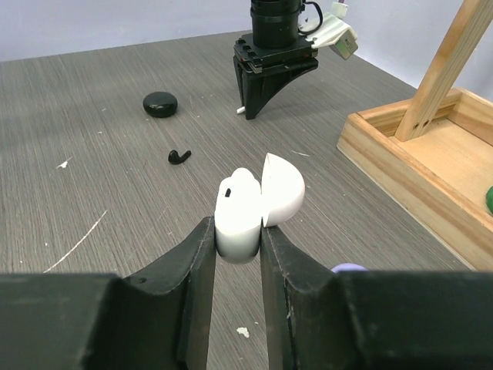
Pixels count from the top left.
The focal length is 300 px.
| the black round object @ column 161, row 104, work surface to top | 2.0cm |
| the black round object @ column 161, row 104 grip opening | 4.7cm |
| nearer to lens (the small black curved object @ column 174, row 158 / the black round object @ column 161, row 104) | the small black curved object |
